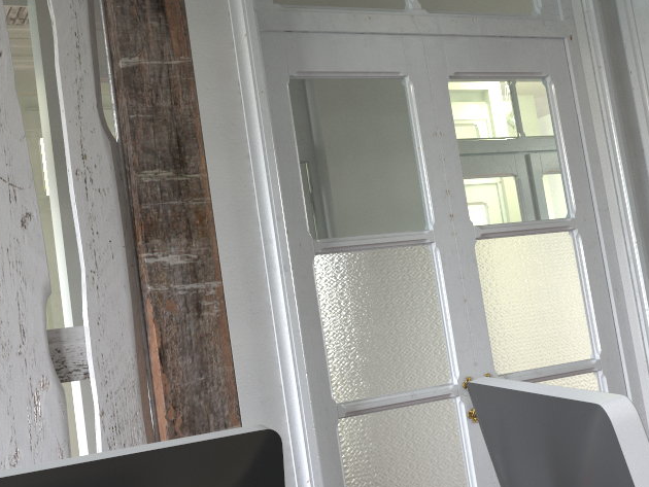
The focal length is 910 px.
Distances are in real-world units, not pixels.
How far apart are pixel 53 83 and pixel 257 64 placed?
1.55 m

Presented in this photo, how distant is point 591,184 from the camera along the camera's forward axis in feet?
9.10

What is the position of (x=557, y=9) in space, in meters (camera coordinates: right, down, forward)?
(0.70, -0.71, 2.83)

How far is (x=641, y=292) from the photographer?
8.94 feet

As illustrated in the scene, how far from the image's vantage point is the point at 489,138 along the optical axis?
2.64 meters

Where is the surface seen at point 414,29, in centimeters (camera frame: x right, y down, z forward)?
(25, -59, 254)

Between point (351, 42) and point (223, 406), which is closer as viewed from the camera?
point (223, 406)

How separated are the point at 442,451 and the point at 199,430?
705 mm

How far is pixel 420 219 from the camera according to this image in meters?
2.48

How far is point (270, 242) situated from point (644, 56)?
1373mm

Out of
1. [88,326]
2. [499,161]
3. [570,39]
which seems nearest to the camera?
[88,326]

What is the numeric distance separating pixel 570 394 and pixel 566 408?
0.6 inches

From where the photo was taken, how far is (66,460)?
81 cm

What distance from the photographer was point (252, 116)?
220 centimetres

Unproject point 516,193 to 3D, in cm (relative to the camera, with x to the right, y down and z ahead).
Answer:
(54, -14, 266)

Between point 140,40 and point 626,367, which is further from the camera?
point 626,367

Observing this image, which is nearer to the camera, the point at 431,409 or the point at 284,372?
the point at 284,372

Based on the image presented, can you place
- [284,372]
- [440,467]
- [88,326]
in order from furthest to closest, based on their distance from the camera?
[440,467]
[284,372]
[88,326]

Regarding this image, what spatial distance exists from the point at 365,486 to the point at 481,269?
69 centimetres

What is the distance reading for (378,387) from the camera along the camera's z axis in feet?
7.65

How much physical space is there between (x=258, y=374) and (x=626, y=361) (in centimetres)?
119

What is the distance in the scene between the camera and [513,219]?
264 cm

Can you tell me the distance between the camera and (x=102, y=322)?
6.54ft
